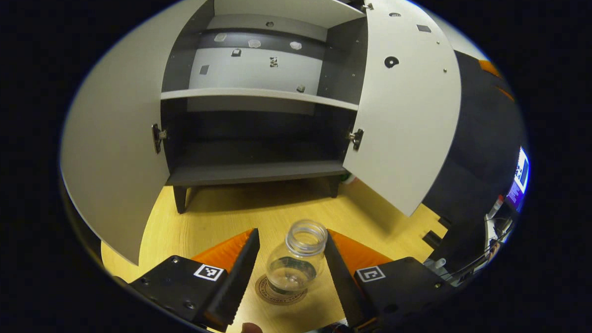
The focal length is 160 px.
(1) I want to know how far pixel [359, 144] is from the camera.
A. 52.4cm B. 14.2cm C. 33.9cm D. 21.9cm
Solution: C
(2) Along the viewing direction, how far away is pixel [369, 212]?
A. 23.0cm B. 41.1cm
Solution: B
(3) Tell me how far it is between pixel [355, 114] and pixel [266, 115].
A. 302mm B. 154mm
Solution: A
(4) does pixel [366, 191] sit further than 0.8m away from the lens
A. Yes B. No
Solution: B
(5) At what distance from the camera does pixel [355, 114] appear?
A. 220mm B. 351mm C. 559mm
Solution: B
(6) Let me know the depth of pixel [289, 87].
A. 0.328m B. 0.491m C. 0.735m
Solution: B
